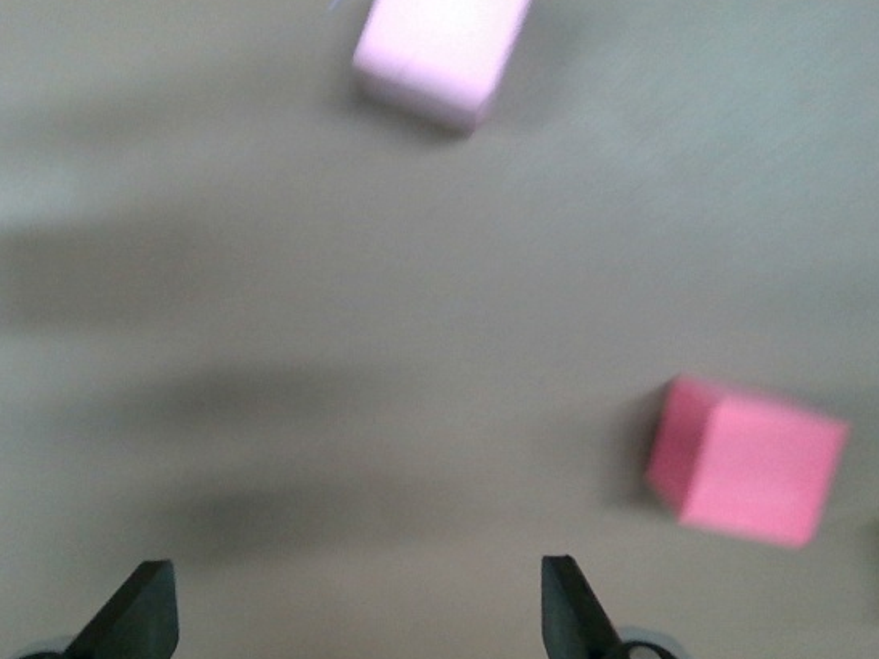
Compared with the fingertips, the pink block at pixel [743, 463] sits off to the side by 17 cm to the right.
For the fingertips to be even with the pink block at pixel [743, 463], the arm must advance 12 cm.
